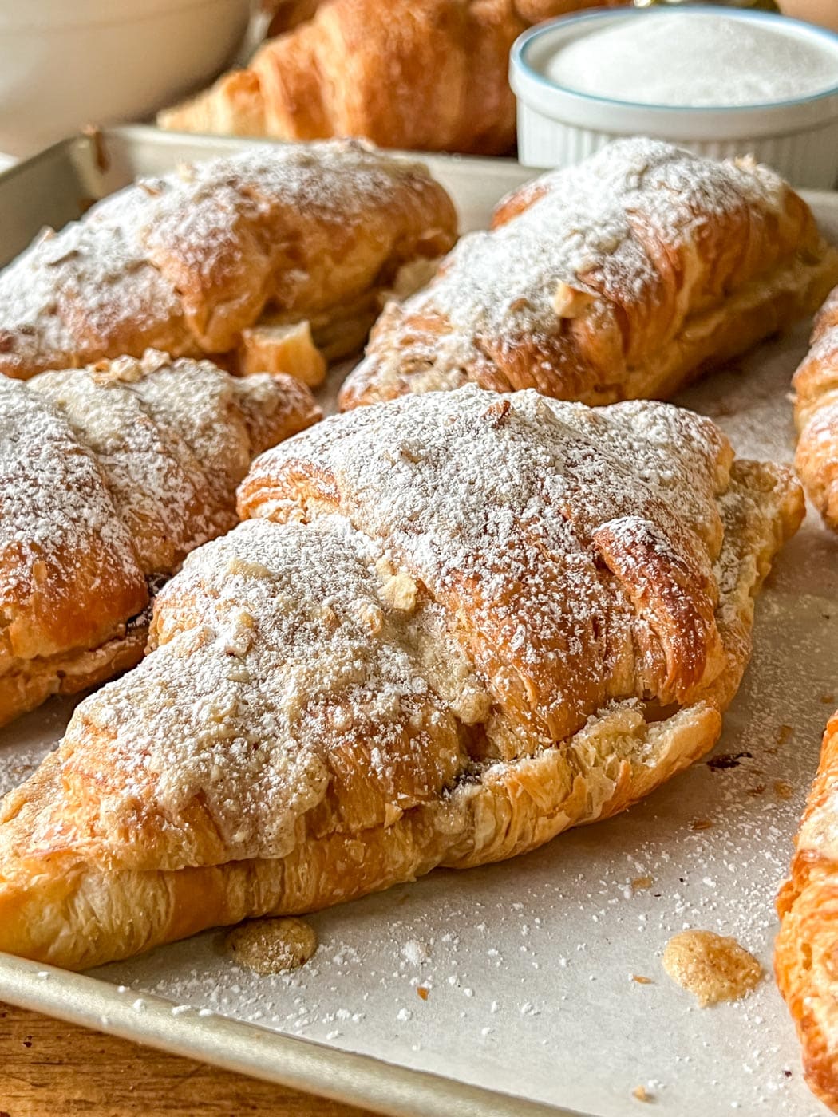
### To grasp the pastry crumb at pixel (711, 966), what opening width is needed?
18 millimeters.

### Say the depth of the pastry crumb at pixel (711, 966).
332 millimeters.

